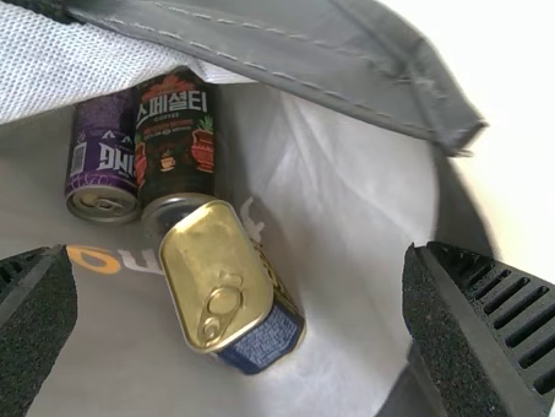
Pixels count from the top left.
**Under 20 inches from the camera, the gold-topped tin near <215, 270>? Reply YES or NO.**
YES

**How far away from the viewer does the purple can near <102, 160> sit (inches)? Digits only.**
14.3

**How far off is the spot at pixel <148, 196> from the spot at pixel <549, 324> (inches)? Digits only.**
11.0

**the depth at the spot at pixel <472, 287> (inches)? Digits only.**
3.7

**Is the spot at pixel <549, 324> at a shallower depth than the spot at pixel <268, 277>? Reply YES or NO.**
YES

